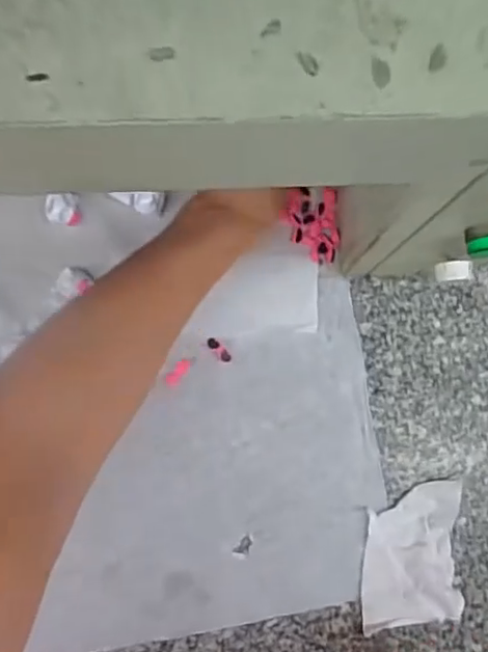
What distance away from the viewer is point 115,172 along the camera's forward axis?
1.551ft

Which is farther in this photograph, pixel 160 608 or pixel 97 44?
pixel 160 608

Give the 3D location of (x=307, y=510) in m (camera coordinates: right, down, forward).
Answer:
(0.051, 0.148, 0.471)

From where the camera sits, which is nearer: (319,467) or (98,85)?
(98,85)

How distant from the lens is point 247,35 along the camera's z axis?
205 millimetres

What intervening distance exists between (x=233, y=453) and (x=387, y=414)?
0.422ft

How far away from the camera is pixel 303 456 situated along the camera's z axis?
1.566 ft

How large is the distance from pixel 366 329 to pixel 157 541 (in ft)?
0.767

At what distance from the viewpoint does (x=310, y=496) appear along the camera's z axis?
47.3cm

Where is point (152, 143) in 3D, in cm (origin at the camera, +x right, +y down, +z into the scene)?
(-6.7, -13.4, 47.6)

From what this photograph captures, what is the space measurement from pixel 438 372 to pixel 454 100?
0.316 meters

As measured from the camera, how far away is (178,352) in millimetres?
471

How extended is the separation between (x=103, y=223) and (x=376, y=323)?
0.223 metres

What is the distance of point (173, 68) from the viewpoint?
203mm

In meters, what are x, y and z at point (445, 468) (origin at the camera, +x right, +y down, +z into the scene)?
(0.165, 0.118, 0.479)

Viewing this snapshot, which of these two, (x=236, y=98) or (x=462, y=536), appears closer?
(x=236, y=98)

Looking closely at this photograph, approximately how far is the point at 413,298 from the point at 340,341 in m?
0.072

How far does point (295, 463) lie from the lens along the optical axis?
477mm

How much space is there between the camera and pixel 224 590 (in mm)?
459

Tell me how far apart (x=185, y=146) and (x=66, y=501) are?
29.8cm

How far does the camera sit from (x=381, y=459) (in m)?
0.477
